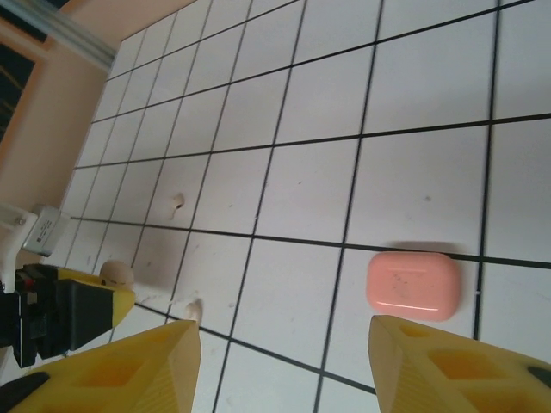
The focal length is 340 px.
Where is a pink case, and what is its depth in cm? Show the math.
Location: (413, 286)
Edges: (366, 286), (461, 286)
Span in pixels = 461 - 366 = 95 px
Actual span ≈ 6.0 cm
Distance = focal length × actual span / span in pixels = 340 × 6.0 / 95 = 21.5 cm
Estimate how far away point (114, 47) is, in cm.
76.9
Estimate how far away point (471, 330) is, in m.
0.213
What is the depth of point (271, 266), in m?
0.319
